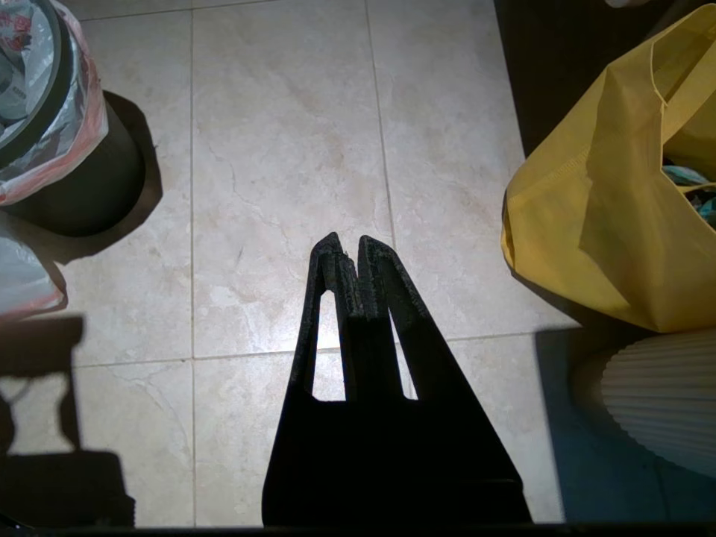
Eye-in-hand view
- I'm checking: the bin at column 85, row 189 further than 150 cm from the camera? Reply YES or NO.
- NO
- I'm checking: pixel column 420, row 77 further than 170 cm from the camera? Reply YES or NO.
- NO
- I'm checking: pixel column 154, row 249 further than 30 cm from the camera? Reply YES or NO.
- YES
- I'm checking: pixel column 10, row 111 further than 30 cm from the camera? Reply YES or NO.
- YES
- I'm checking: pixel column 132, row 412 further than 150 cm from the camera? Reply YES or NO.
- NO
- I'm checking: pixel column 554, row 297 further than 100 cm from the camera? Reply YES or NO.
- NO
